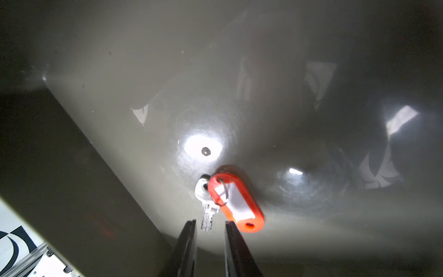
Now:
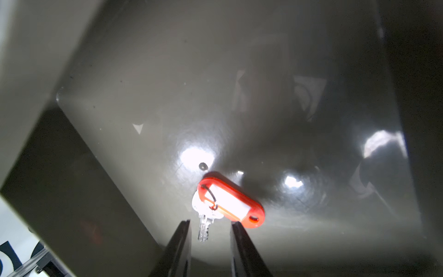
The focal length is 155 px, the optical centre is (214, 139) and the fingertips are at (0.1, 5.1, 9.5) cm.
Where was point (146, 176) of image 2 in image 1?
[145, 162]
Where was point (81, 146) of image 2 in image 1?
[74, 130]
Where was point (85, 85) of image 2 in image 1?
[73, 63]
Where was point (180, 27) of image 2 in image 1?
out of view
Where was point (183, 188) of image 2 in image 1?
[184, 175]
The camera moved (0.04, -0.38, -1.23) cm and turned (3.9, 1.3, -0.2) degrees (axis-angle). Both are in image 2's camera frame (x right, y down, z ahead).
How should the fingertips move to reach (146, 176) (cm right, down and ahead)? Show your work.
Same point in image 1: (145, 162)
Lens distortion: small
With the camera's turn undone = (145, 162) rotated by (-3.9, -1.3, 0.2) degrees = (140, 173)
Disparity in x = 140 − 146 = -6 px, too small to triangulate
Depth ≈ 12.3 cm
Right of the camera ≈ -5.3 cm
Down from the camera ≈ 2.7 cm
Offset = (right, down, depth) − fingertips = (-5.3, 2.7, 12.3) − (0.1, 5.1, 9.5) = (-5.4, -2.4, 2.8) cm
Is that point where the fingertips would close? no
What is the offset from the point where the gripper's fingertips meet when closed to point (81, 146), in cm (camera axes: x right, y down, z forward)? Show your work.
Same point in image 1: (74, 130)
Lens distortion: small
With the camera's turn undone = (74, 130) rotated by (-3.9, -1.3, 0.2) degrees = (68, 140)
Disparity in x = 68 − 81 = -13 px
Pixels from centre = 68 − 214 = -146 px
Depth = (focal length × move right − pixels from centre × move ahead) ÷ disparity = (155 × 0.04 − (-146) × (-1.23)) ÷ (-13) = (6.2 − 179.58) ÷ (-13) = -173.38 ÷ (-13) = 13.3 cm
Right of the camera = (x − centre x) × depth ÷ focal length = (81 − 214) × 13.3 ÷ 155 = -11.4 cm
Down from the camera = (y − centre y) × depth ÷ focal length = (146 − 139) × 13.3 ÷ 155 = 0.6 cm
Offset = (right, down, depth) − fingertips = (-11.4, 0.6, 13.3) − (0.1, 5.1, 9.5) = (-11.5, -4.5, 3.8) cm
Is that point where the fingertips would close? no
